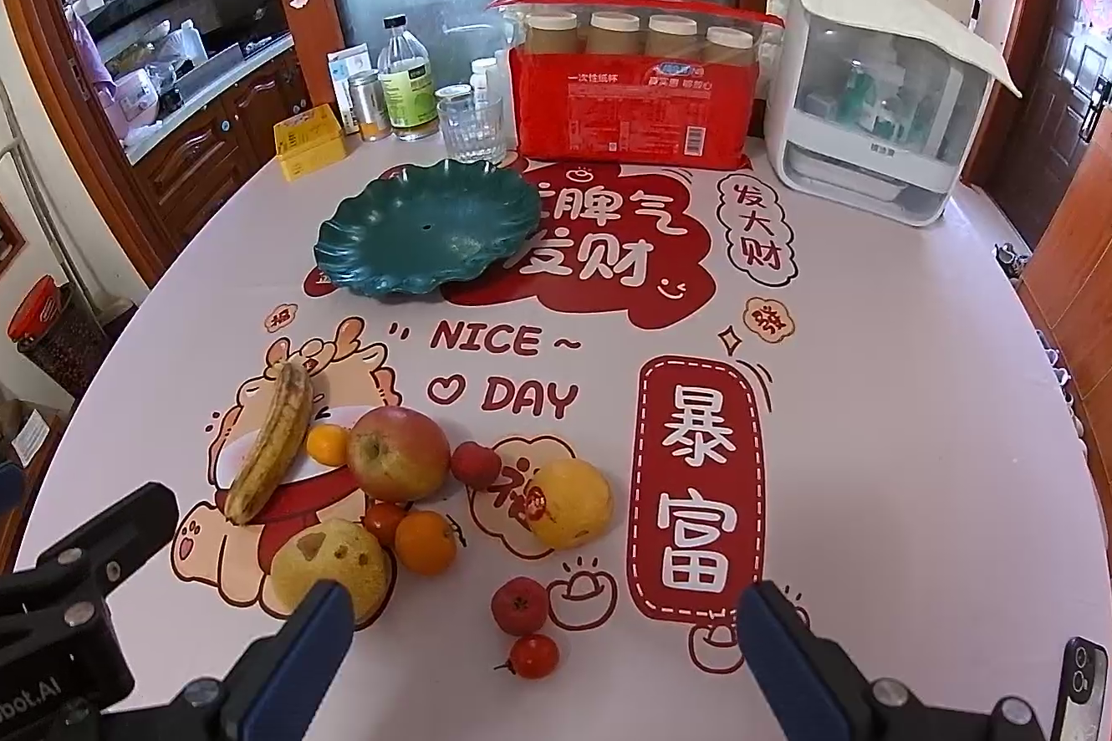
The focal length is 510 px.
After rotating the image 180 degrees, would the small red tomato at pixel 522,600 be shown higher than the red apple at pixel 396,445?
Yes.

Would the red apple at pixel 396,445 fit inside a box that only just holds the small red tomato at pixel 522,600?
No.

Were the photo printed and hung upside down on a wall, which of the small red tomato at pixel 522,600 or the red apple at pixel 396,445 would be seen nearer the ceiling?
The small red tomato.

